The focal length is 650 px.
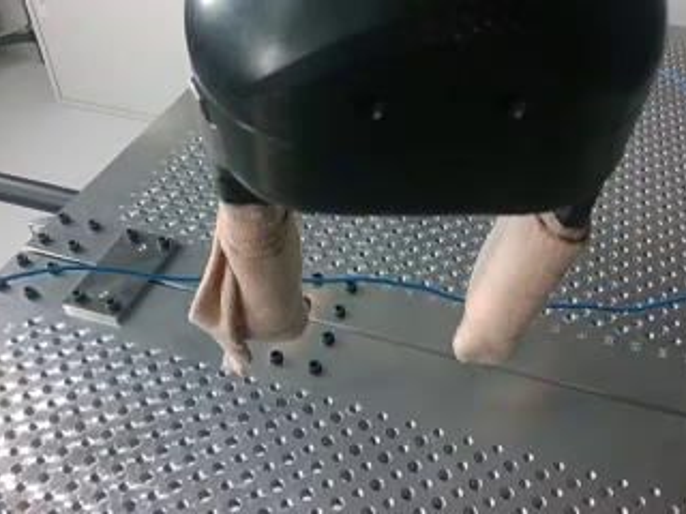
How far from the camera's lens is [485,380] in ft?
1.553

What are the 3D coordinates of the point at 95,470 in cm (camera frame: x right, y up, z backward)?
(-15.8, -13.6, -41.5)

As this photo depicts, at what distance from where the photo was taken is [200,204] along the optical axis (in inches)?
24.52

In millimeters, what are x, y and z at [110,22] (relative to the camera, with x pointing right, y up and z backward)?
(-628, 634, -1799)

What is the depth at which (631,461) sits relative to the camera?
0.426m

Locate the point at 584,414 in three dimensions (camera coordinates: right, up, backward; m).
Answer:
(0.169, -0.111, -0.452)

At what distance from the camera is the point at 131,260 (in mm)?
556

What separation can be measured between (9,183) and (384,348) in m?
0.448

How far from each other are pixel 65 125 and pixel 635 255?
5.843 ft

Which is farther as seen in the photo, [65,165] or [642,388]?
[65,165]

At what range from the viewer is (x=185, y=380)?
469 millimetres

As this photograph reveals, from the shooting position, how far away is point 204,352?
0.488m

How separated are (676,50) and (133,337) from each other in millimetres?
809

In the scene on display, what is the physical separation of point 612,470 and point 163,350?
325 millimetres

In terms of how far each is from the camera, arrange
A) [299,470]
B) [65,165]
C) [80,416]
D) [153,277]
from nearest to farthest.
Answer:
[299,470] < [80,416] < [153,277] < [65,165]

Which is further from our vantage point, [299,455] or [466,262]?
[466,262]

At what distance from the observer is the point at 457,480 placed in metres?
0.413

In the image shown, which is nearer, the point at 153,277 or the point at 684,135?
the point at 153,277

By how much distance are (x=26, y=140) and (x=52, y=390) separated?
1639 mm

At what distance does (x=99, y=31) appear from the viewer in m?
1.828

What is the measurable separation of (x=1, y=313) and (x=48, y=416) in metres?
0.115

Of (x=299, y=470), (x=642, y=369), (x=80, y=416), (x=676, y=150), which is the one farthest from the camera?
(x=676, y=150)

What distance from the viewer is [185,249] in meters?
0.573
